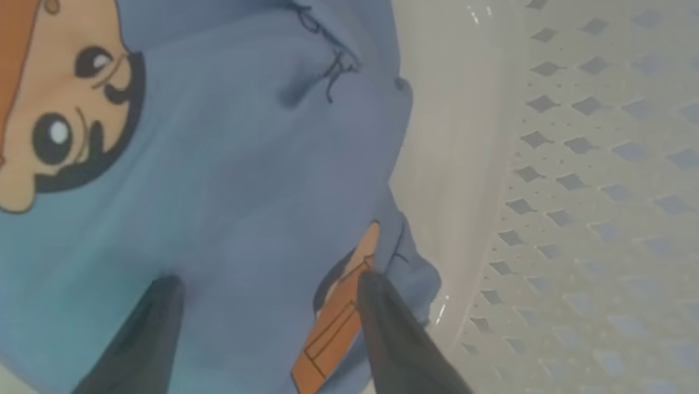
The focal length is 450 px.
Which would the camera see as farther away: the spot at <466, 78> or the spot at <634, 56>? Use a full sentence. From the camera's viewpoint, the farther of the spot at <466, 78> and the spot at <634, 56> is the spot at <466, 78>.
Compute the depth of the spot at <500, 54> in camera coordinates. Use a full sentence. The camera is separated from the spot at <500, 54> by 18.5 cm.
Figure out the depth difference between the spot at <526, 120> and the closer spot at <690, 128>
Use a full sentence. Subtracting the depth of the spot at <690, 128> from that of the spot at <526, 120> gives 4.6 cm.
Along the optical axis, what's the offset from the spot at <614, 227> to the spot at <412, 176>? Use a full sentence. With the spot at <614, 227> set to zero depth, the spot at <412, 176> sits at 5.0 cm.
